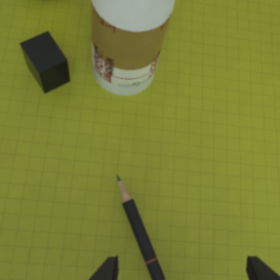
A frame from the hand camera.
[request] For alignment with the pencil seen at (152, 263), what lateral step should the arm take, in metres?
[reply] Left by 0.017 metres
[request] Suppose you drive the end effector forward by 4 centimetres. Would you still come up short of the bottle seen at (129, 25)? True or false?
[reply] True
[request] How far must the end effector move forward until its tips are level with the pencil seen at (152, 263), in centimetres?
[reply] 7.0 centimetres
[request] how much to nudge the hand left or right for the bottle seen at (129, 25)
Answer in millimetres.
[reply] Left by 31 millimetres
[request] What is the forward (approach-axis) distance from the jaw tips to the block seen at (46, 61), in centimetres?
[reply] 13.3 centimetres
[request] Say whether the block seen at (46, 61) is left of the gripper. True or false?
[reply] True
